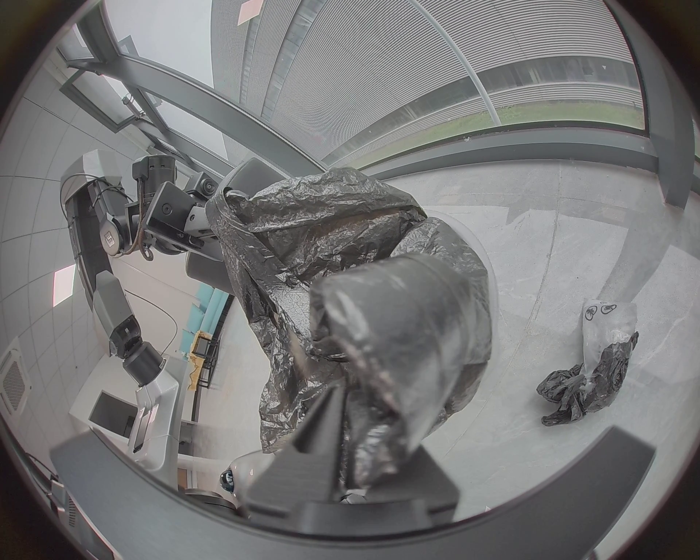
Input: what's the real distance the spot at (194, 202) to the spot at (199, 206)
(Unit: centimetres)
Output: 1.5
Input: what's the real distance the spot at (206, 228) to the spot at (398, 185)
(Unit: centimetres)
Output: 72.6
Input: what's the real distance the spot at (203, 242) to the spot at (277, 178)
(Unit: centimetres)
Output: 25.0
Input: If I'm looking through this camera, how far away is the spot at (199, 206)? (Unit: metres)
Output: 0.157
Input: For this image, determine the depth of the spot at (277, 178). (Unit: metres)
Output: 0.357
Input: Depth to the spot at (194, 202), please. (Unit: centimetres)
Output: 16.0
